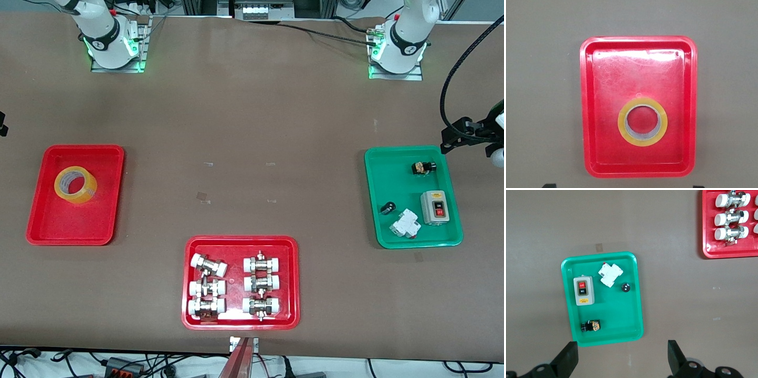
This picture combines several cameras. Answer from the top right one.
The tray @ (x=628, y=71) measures 26.3 centimeters across.
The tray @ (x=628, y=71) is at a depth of 54.8 centimeters.
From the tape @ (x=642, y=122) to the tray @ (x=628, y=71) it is 12.6 centimeters.
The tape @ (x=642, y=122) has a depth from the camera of 56.4 centimeters.
